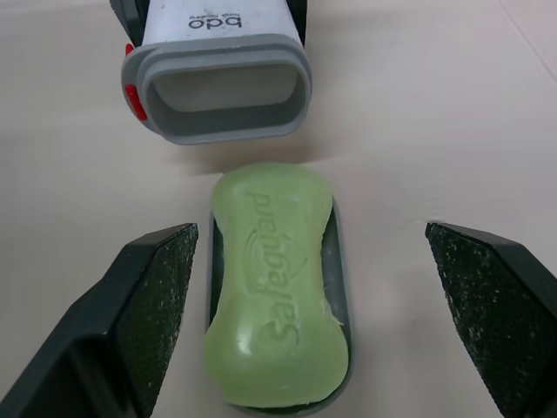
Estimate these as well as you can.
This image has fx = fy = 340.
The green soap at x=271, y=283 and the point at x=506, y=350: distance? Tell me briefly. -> My estimate is 0.065 metres.
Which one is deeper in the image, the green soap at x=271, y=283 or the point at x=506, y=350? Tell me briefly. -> The green soap at x=271, y=283 lies farther out.
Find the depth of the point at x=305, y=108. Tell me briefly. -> It's about 0.132 metres away.
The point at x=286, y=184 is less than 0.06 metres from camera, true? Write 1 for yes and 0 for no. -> 0
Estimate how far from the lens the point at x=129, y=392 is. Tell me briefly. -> It's 0.062 metres away.
